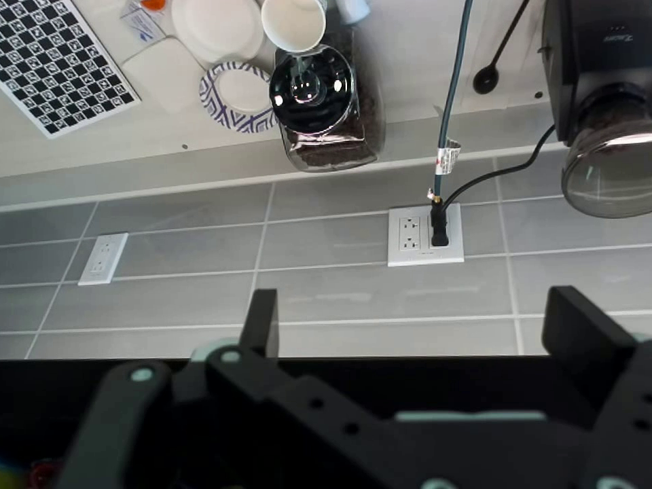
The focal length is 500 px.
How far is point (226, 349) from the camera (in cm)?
11.6
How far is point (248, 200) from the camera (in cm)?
95.5
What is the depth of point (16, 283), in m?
0.990
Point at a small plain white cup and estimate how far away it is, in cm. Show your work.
Location: (301, 32)
Opposite edges: (263, 26), (325, 26)
Size in the image = 325 - 263 = 62 px
Real size: about 8.8 cm
Distance = focal length * real size / size in the image = 500 * 8.8 / 62 = 71.0 cm
